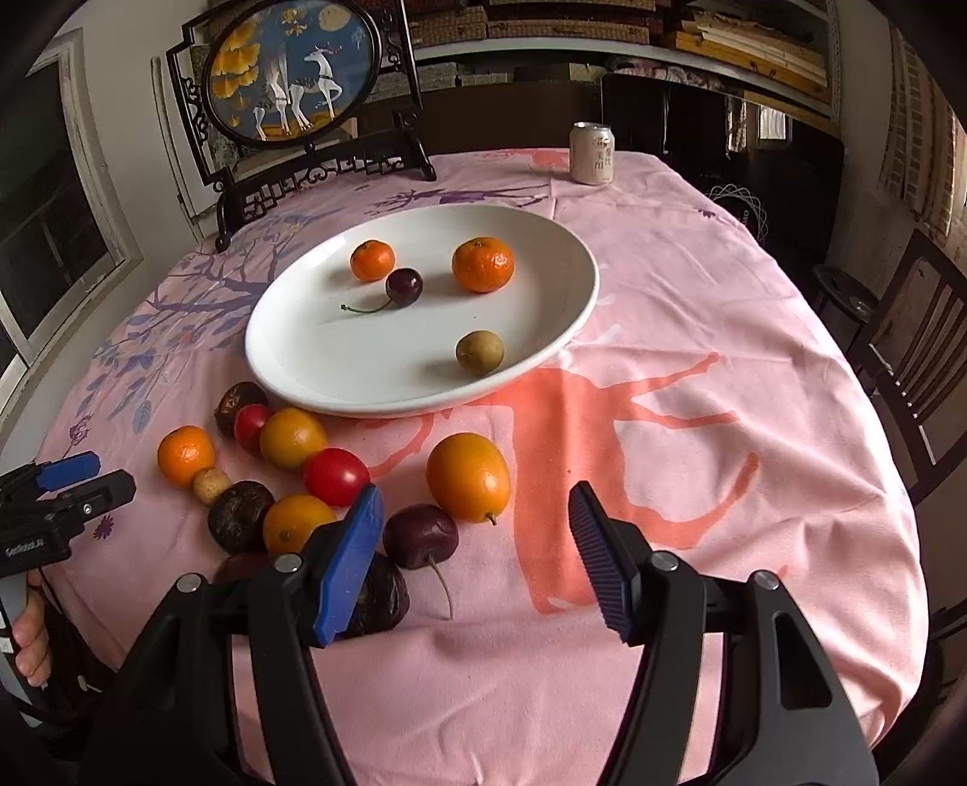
Quick one: is the orange at pixel (x=481, y=260) under 3 centimetres wide? (Y/N) -> N.
Which is more close to camera, the dark wrinkled fruit at pixel (x=236, y=517) or the orange at pixel (x=481, y=260)? Tell me briefly. -> Should be the dark wrinkled fruit.
The dark cherry at pixel (x=404, y=285) is how far from the camera in cm? Tell me briefly. -> Depth: 25.3 centimetres.
